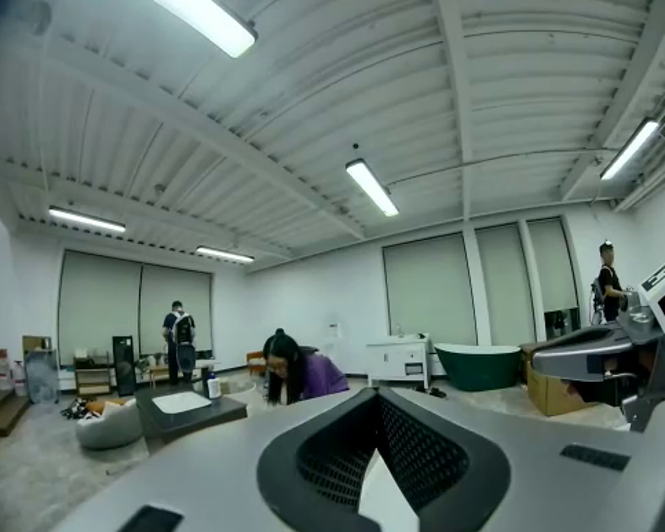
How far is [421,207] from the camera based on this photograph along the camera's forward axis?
124.48 inches

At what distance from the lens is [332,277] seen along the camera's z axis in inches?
171.42

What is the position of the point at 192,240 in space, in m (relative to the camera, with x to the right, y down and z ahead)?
(-2.748, -0.525, 3.842)

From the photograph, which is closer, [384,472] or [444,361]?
[384,472]

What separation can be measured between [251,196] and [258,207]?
28.8cm

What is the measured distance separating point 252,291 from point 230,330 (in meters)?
1.161

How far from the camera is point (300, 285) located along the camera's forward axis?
475.3cm

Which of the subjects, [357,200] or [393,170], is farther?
[357,200]

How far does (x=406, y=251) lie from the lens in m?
3.676

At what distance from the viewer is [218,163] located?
2.123 meters

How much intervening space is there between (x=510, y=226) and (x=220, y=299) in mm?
6269

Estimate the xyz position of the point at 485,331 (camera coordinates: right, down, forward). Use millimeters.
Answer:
(2421, 1036, 2660)

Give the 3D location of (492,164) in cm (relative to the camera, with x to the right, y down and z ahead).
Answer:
(191.9, -133.5, 201.1)

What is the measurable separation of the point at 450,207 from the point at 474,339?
2.286 meters

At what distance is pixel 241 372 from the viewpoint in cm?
453.3

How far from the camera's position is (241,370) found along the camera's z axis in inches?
188.88

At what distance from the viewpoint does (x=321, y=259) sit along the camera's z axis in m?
4.583

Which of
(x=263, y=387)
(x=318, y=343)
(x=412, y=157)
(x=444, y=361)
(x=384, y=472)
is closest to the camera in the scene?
(x=384, y=472)

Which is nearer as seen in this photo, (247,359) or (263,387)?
(263,387)

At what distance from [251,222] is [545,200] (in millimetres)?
4940

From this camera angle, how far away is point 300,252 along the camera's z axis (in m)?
4.696

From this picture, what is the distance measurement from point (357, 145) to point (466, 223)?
2.408 metres

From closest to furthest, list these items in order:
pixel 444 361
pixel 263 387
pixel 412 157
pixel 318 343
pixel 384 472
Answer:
pixel 384 472, pixel 412 157, pixel 444 361, pixel 263 387, pixel 318 343
